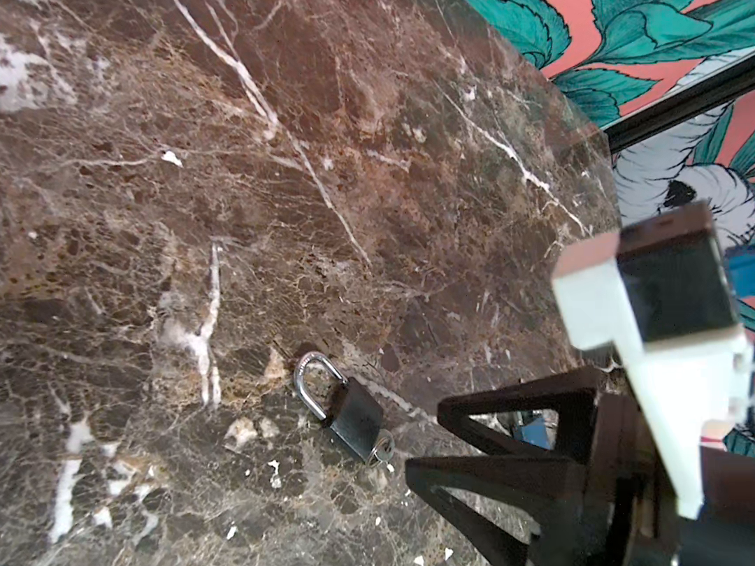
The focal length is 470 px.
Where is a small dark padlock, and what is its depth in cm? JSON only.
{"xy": [351, 418], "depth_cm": 24.7}
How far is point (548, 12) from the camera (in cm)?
52.5
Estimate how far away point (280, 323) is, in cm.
24.1
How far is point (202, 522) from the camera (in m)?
0.20
